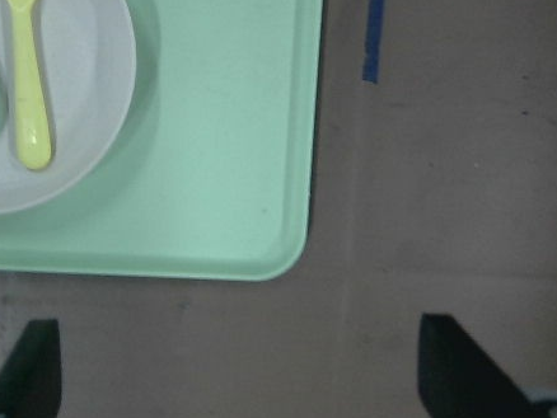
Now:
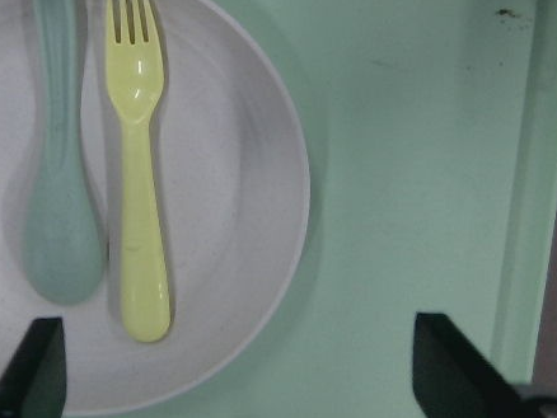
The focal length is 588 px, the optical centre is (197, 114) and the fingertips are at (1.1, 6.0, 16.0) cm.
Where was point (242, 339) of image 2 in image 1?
[94, 157]
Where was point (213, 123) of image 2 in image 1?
[77, 13]
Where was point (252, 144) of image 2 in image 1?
[104, 27]
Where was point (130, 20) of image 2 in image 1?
out of view
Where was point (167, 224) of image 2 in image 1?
[49, 86]
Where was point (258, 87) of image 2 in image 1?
out of view
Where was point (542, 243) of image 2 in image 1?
[310, 94]
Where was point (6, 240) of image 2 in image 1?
out of view
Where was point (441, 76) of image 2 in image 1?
out of view
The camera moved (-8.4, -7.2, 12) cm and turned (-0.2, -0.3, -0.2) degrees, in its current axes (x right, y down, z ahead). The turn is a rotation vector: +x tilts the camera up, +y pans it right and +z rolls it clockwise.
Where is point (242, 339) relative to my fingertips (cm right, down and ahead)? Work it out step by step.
Same point in image 1: (94, 157)
Lens distortion: small
With the camera's turn undone = (94, 157) rotated by (0.2, 0.3, 0.2) degrees = (97, 155)
Parallax in y = 155 − 339 = -184 px
Pixels from centre = 155 − 114 = 41 px
Depth = (focal length × move down − pixels from centre × move ahead) ÷ parallax = (588 × (-7.2) − 41 × 12) ÷ (-184) = (-4233.6 − 492) ÷ (-184) = -4725.6 ÷ (-184) = 25.7 cm
Right of the camera = (x − centre x) × depth ÷ focal length = (242 − 197) × 25.7 ÷ 588 = 2.0 cm
Down from the camera = (y − centre y) × depth ÷ focal length = (339 − 114) × 25.7 ÷ 588 = 9.8 cm
From the fingertips = (right, down, depth) − fingertips = (2.0, 9.8, 25.7) − (1.1, 6.0, 16.0) = (0.9, 3.8, 9.7) cm
Would closing now pinch that exact spot? no
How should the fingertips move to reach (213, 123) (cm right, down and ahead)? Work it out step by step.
Same point in image 1: (77, 13)
Lens distortion: small
With the camera's turn undone = (77, 13) rotated by (0.2, 0.3, 0.2) degrees = (80, 11)
Parallax in x = 80 − 213 = -133 px
Pixels from centre = 80 − 197 = -117 px
Depth = (focal length × move right − pixels from centre × move ahead) ÷ parallax = (588 × (-8.4) − (-117) × 12) ÷ (-133) = (-4939.2 − (-1404)) ÷ (-133) = -3535.2 ÷ (-133) = 26.6 cm
Right of the camera = (x − centre x) × depth ÷ focal length = (213 − 197) × 26.6 ÷ 588 = 0.7 cm
Down from the camera = (y − centre y) × depth ÷ focal length = (123 − 114) × 26.6 ÷ 588 = 0.4 cm
From the fingertips = (right, down, depth) − fingertips = (0.7, 0.4, 26.6) − (1.1, 6.0, 16.0) = (-0.4, -5.6, 10.6) cm
Would closing now pinch that exact spot? no
